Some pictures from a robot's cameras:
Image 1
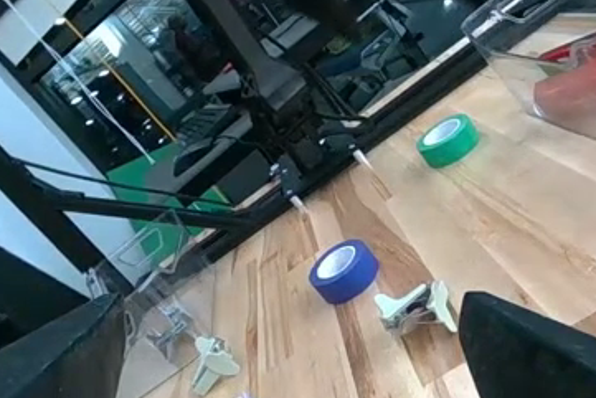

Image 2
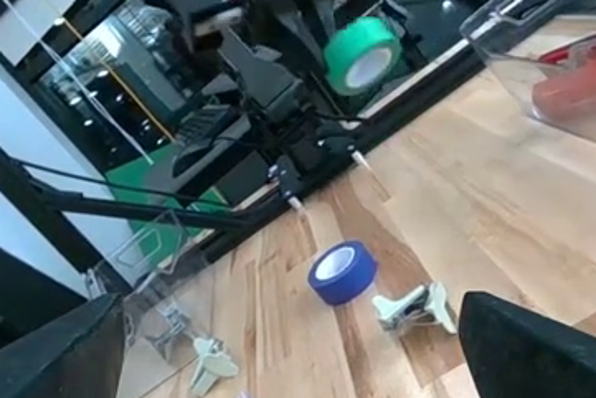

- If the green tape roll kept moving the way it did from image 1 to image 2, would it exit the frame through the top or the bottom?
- The top.
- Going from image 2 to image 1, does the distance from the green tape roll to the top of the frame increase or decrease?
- Increase.
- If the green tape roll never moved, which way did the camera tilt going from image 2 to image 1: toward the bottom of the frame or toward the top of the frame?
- Toward the top of the frame.
